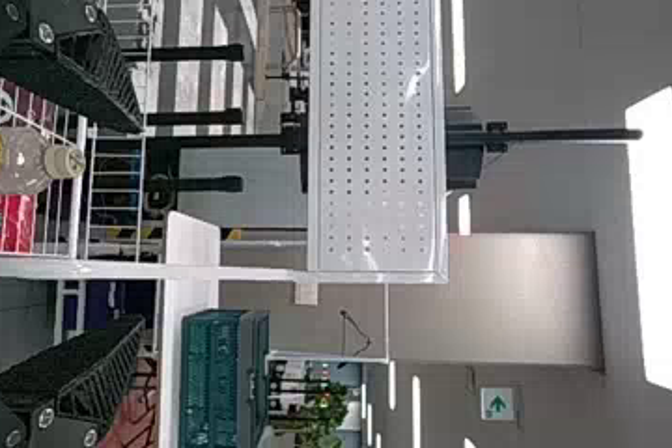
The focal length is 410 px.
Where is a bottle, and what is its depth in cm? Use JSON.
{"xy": [14, 163], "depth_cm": 34.0}
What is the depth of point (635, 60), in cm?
188.7
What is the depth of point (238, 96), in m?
5.772
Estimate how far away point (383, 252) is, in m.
0.556
